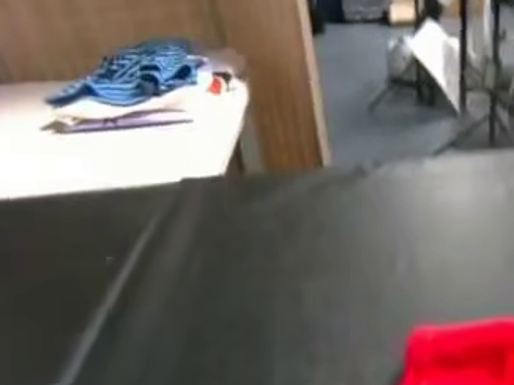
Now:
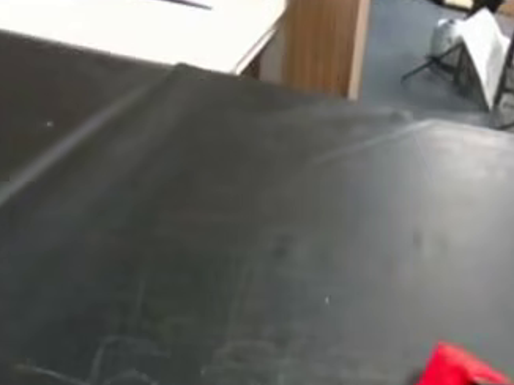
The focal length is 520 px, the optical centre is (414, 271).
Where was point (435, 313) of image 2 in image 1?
[415, 314]
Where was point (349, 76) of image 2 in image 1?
[317, 135]
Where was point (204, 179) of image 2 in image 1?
[229, 265]
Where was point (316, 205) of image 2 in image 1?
[314, 261]
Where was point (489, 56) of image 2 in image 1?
[443, 62]
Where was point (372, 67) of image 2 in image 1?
[339, 104]
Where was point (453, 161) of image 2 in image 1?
[410, 194]
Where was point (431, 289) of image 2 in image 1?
[409, 298]
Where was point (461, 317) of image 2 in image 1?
[434, 312]
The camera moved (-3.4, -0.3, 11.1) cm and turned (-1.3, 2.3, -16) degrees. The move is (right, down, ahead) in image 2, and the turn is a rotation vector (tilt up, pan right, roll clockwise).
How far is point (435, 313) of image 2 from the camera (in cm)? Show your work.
Same point in image 1: (415, 314)
Lens distortion: small
Without the rotation = (415, 314) rotated by (1.3, -2.3, 16) degrees = (384, 298)
Parallax in x = 384 - 435 = -51 px
Pixels from centre = 384 - 414 = -30 px
Depth = (focal length · move right - pixels from centre · move ahead) / parallax = (520 · (-3.4) - (-30) · 11.1) / (-51) = (-1768 - (-333)) / (-51) = -1435 / (-51) = 28.1 cm
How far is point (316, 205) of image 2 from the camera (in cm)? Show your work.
Same point in image 1: (314, 261)
Lens distortion: small
Without the rotation = (314, 261) rotated by (1.3, -2.3, 16) degrees = (301, 219)
Parallax in x = 301 - 316 = -15 px
Pixels from centre = 301 - 414 = -113 px
Depth = (focal length · move right - pixels from centre · move ahead) / parallax = (520 · (-3.4) - (-113) · 11.1) / (-15) = (-1768 - (-1254.3)) / (-15) = -513.7 / (-15) = 34.2 cm
